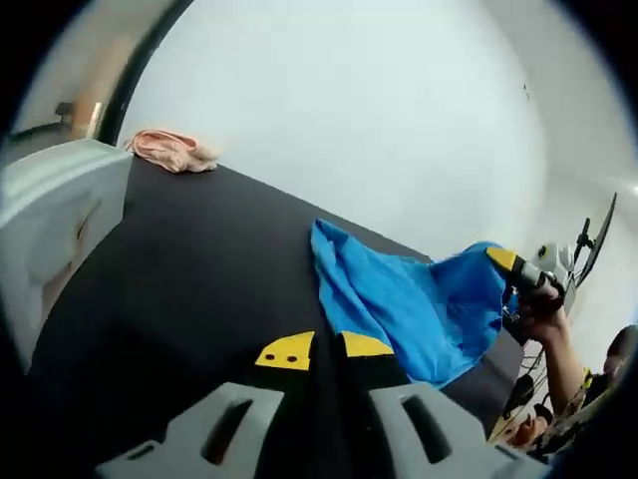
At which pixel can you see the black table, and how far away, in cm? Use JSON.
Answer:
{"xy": [178, 269], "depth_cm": 13.6}

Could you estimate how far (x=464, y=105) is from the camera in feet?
2.057

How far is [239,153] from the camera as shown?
52.4cm

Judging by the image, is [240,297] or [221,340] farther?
[240,297]

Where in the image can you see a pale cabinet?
[55,220]

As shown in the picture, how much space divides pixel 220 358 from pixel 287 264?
5.92 inches

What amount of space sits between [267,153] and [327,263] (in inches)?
17.22

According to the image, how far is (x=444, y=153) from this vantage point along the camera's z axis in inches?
28.12

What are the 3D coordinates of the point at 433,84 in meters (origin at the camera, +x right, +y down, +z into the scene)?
(0.416, -0.587, 0.557)

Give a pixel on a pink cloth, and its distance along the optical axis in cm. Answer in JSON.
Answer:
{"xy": [173, 148], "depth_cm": 27.5}

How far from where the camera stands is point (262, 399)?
50 mm

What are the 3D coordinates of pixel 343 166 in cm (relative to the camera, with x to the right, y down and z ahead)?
(6.3, -23.0, 63.4)

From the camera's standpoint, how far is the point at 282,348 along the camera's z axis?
0.088 meters

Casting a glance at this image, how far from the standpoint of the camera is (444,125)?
651 millimetres

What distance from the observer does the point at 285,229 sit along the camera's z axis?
0.341m

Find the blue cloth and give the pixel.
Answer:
(399, 299)

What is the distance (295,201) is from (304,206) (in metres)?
0.030

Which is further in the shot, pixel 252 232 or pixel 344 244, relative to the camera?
pixel 344 244

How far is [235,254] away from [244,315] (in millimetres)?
81

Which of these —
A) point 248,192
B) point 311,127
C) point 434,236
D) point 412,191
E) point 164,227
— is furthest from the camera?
point 434,236

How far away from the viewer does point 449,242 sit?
3.241ft
